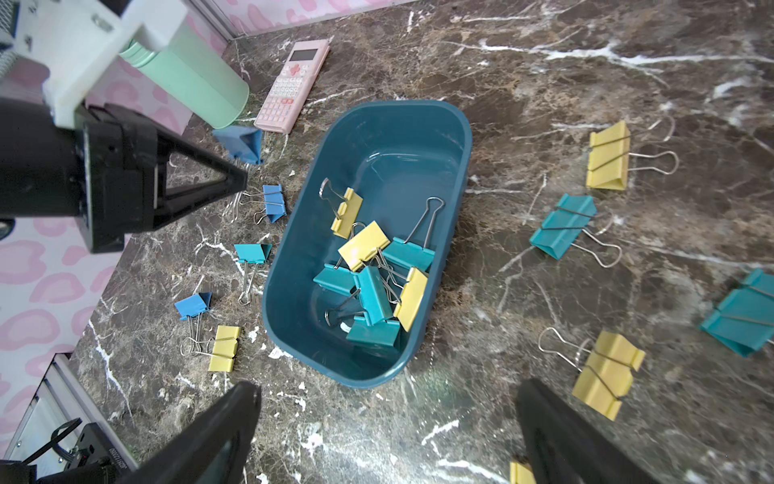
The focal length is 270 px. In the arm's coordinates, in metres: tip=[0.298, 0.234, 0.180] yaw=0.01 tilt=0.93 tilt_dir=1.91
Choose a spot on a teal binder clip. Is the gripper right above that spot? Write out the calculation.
Teal binder clip: at (375, 301)
Where the gripper would land: (462, 379)
Gap right in the image ≈ -0.071 m
Gap up in the image ≈ 0.064 m
Image right, in the arm's axes = (cos(yaw), sin(yaw)) = (cos(0.01), sin(0.01)) = (1.000, 0.010)
Image up, in the arm's axes = (-sin(yaw), cos(yaw)) = (-0.010, 1.000)
Move = gap right × image right + gap up × image up = -0.071 × (1.000, 0.010) + 0.064 × (-0.010, 1.000) = (-0.072, 0.063) m
Goal = tip + move = (0.298, 0.234) + (-0.072, 0.063) = (0.226, 0.297) m
Distance to move = √((-0.072)² + 0.063²) = 0.096 m
Lined up (within 0.02 m)? 0.096 ≥ 0.02, so no
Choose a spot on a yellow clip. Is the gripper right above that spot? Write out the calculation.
Yellow clip: at (361, 247)
Where the gripper would land: (462, 379)
Gap right in the image ≈ -0.090 m
Gap up in the image ≈ 0.120 m
Image right, in the arm's axes = (cos(yaw), sin(yaw)) = (cos(0.01), sin(0.01)) = (1.000, 0.010)
Image up, in the arm's axes = (-sin(yaw), cos(yaw)) = (-0.010, 1.000)
Move = gap right × image right + gap up × image up = -0.090 × (1.000, 0.010) + 0.120 × (-0.010, 1.000) = (-0.091, 0.119) m
Goal = tip + move = (0.298, 0.234) + (-0.091, 0.119) = (0.207, 0.353) m
Distance to move = √((-0.091)² + 0.119²) = 0.150 m
Lined up (within 0.02 m)? 0.150 ≥ 0.02, so no
